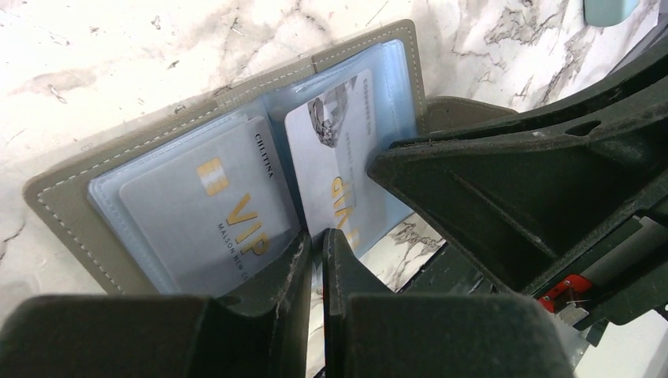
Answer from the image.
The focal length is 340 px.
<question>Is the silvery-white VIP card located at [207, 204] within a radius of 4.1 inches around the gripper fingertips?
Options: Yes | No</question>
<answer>Yes</answer>
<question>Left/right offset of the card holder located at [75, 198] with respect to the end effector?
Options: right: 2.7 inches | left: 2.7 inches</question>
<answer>left: 2.7 inches</answer>
